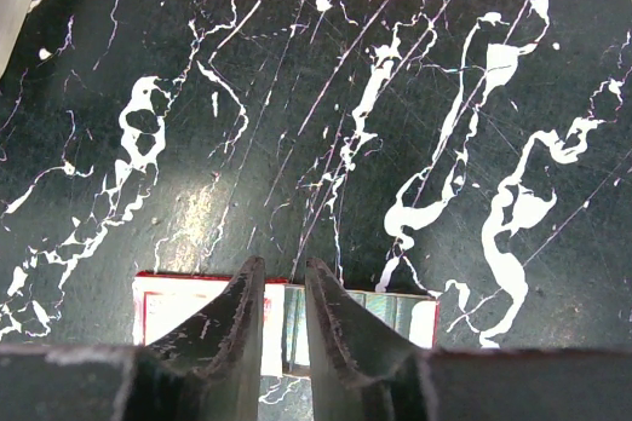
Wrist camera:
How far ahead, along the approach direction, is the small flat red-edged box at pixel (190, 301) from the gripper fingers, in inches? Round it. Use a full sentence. Only counting the approach direction, the small flat red-edged box at pixel (190, 301) is forward of the fingertip plane by 1 in.
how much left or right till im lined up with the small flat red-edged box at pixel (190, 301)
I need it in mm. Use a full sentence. The side-to-side move that centers the gripper on the small flat red-edged box at pixel (190, 301) is 42 mm to the left.
